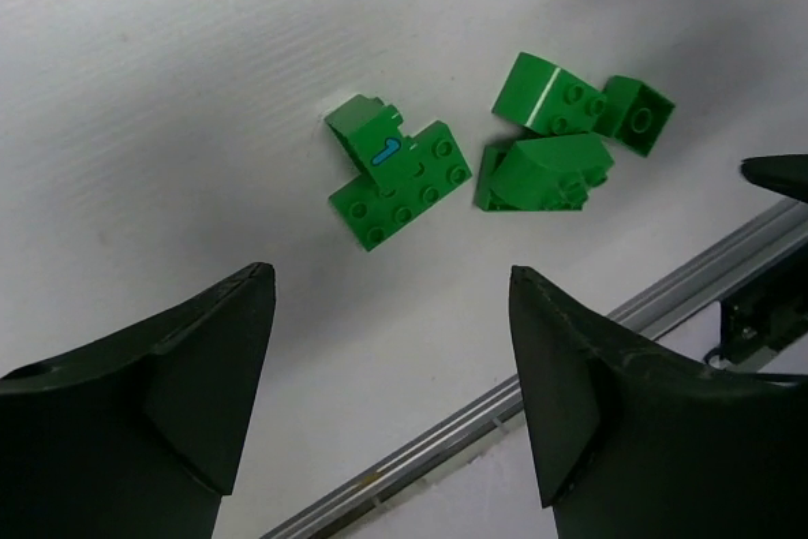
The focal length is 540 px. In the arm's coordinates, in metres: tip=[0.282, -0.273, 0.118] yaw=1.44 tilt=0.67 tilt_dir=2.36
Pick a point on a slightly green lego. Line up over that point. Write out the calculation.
Slightly green lego: at (374, 212)
Going straight down, the gripper lands at: (297, 179)
Offset right in the image ≈ 0.032 m
Offset up in the image ≈ -0.017 m
Image right, in the arm's axes = (cos(yaw), sin(yaw)) = (cos(1.44), sin(1.44)) = (0.130, 0.991)
Image up, in the arm's axes = (-sin(yaw), cos(yaw)) = (-0.991, 0.130)
Move = offset right × image right + offset up × image up = 0.032 × (0.130, 0.991) + (-0.017) × (-0.991, 0.130) = (0.021, 0.030) m
Goal = tip + move = (0.282, -0.273) + (0.021, 0.030) = (0.303, -0.243) m
Distance to move = √(0.021² + 0.030²) = 0.037 m
Lined up to begin with (within 0.02 m)? 0.037 ≥ 0.02, so no
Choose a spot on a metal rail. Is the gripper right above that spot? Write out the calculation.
Metal rail: at (790, 224)
Going straight down, the gripper lands at: (297, 179)
Offset right in the image ≈ 0.381 m
Offset up in the image ≈ -0.085 m
Image right, in the arm's axes = (cos(yaw), sin(yaw)) = (cos(1.44), sin(1.44)) = (0.130, 0.991)
Image up, in the arm's axes = (-sin(yaw), cos(yaw)) = (-0.991, 0.130)
Move = offset right × image right + offset up × image up = 0.381 × (0.130, 0.991) + (-0.085) × (-0.991, 0.130) = (0.134, 0.367) m
Goal = tip + move = (0.282, -0.273) + (0.134, 0.367) = (0.416, 0.094) m
Distance to move = √(0.134² + 0.367²) = 0.391 m
Lined up (within 0.02 m)? 0.391 ≥ 0.02, so no
